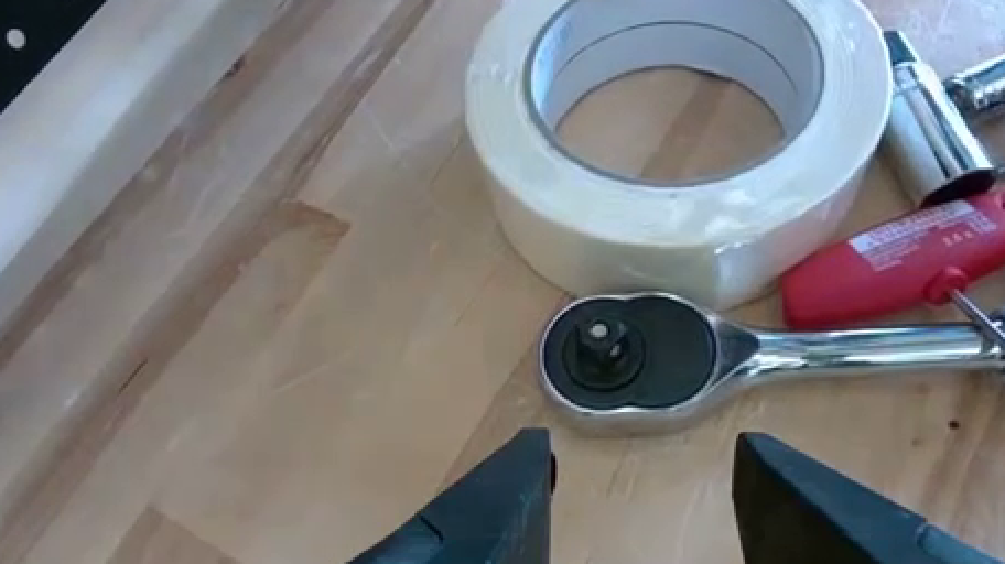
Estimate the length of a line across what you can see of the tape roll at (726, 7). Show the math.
Real size ≈ 10.8 cm
Edges: (468, 124), (884, 124)
Apparent size = 884 − 468 = 416 px
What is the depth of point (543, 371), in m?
0.180
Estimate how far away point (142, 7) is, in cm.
29.0
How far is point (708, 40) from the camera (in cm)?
22.7
